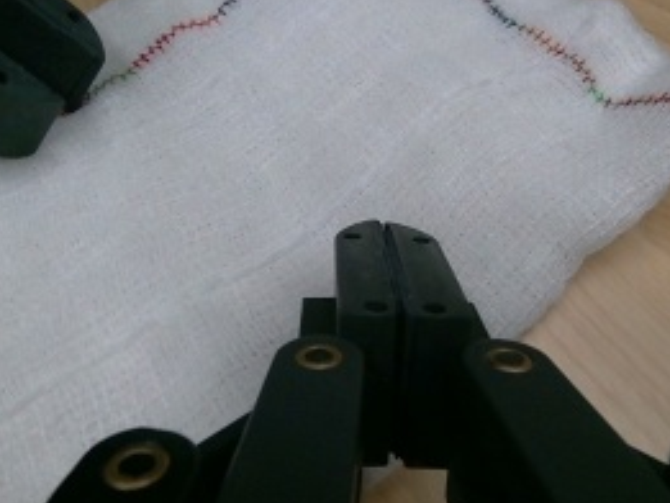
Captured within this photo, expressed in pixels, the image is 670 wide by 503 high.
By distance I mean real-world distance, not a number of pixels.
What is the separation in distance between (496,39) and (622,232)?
6.4 cm

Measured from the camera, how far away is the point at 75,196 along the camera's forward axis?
13.0 centimetres

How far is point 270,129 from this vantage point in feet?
0.454

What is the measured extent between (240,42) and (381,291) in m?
0.100

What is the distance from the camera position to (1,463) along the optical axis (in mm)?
102

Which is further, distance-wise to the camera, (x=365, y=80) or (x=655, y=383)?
(x=365, y=80)

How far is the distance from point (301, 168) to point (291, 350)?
6.8 centimetres

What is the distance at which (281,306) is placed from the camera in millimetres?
102

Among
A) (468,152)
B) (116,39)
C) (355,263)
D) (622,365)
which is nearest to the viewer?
(355,263)

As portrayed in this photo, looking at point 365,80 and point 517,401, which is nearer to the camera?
point 517,401

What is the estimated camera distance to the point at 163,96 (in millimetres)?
144

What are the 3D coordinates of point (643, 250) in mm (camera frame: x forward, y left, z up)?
(121, -67, 0)

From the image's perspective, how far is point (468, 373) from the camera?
66mm

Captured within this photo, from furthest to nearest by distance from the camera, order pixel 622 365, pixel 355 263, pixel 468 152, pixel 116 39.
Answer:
pixel 116 39 → pixel 468 152 → pixel 622 365 → pixel 355 263

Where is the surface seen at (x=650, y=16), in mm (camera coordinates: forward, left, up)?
(156, -89, 66)

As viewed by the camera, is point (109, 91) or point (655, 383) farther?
point (109, 91)

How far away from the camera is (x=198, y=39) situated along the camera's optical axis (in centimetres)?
15.2

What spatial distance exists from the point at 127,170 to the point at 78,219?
16 mm

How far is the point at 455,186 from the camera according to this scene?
0.126m

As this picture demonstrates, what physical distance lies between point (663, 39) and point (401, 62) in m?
0.074

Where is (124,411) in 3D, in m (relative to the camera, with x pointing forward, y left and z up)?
(0.093, 0.035, -0.027)

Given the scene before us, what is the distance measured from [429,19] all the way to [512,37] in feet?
0.075

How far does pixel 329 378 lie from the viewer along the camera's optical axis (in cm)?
6.5
